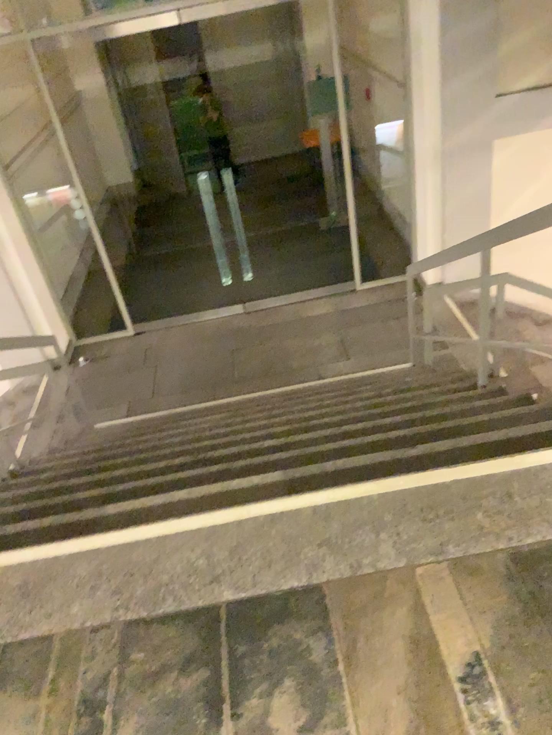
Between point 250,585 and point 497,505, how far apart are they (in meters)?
0.73

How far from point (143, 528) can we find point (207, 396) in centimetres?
301

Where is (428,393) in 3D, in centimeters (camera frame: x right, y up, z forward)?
(83, -18, 331)

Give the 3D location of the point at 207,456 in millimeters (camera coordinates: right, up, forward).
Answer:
(-317, -455, 2865)

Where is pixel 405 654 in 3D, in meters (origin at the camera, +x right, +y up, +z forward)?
(0.31, -0.69, 1.43)

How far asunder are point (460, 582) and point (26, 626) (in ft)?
3.82

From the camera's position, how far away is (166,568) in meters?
1.75

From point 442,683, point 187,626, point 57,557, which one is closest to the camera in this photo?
point 442,683

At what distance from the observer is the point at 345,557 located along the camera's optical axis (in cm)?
167

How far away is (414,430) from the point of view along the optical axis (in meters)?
2.51

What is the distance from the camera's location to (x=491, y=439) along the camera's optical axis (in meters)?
2.18

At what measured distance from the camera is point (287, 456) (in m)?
2.54

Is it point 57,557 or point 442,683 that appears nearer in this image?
point 442,683

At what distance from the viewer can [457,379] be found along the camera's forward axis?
3.59m

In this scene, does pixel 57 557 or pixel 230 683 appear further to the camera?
pixel 57 557

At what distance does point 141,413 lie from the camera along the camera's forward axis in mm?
4684

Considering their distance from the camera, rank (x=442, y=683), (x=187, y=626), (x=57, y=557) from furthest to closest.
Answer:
(x=57, y=557)
(x=187, y=626)
(x=442, y=683)

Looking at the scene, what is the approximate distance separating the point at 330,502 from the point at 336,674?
529 mm

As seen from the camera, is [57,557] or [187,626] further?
[57,557]

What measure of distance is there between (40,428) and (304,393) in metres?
2.19

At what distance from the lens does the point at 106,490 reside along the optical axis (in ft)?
8.37

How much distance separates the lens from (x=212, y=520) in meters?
1.87

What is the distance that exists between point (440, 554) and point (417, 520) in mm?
131
